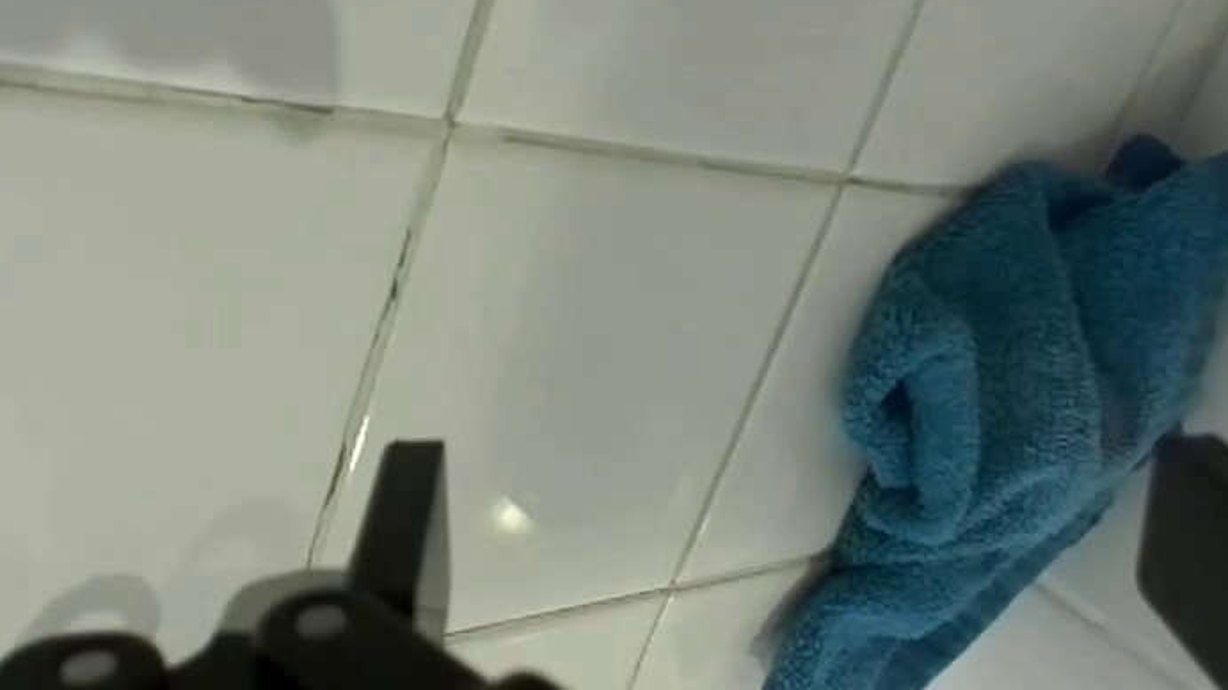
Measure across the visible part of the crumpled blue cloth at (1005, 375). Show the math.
Actual size ≈ 16.8 cm
Edges: (775, 650), (1187, 160)
Apparent size = √((1187 − 775)² + (650 − 160)²) = 640 px
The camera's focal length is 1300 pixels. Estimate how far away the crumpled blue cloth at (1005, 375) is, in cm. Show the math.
Depth = focal length × actual size ÷ apparent size = 1300 × 16.8 ÷ 640 = 34.1 cm
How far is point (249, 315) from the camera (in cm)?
20.4
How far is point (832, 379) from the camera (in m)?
0.323
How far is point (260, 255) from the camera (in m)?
0.200
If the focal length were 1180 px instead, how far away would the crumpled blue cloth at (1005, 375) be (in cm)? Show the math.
Depth = focal length × actual size ÷ apparent size = 1180 × 16.8 ÷ 640 = 31.0 cm
